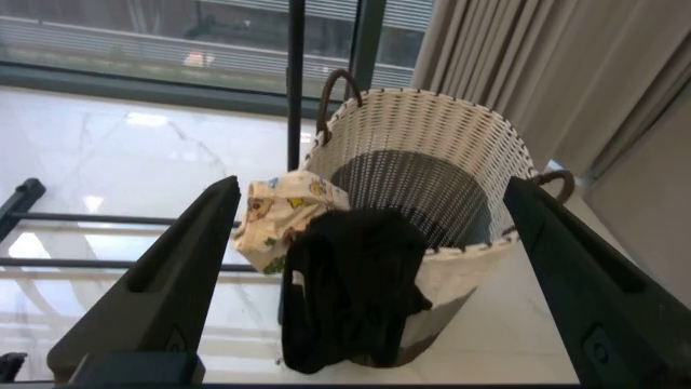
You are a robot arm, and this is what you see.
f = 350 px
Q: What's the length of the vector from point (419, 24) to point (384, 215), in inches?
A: 42.6 inches
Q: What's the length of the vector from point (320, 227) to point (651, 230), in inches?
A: 46.9 inches
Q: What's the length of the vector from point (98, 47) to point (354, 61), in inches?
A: 37.7 inches
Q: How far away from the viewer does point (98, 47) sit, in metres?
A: 1.280 metres
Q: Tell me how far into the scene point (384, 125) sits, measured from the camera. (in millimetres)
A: 725 millimetres
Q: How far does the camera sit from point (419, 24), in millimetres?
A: 1236 millimetres
